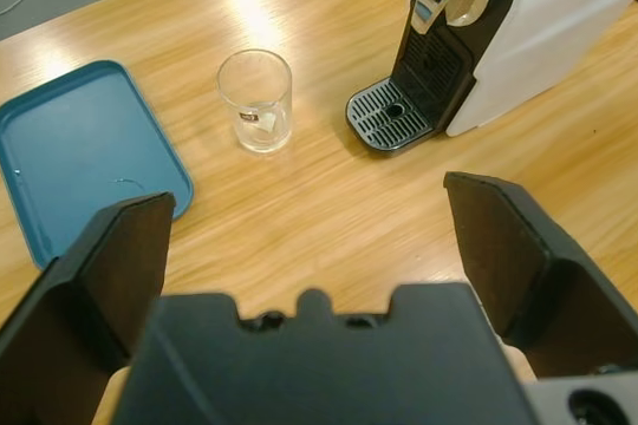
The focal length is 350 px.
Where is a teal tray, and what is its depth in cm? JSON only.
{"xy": [84, 167], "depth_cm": 39.1}
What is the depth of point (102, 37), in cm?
45.7
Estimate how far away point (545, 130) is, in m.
0.41
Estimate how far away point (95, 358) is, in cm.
8.1
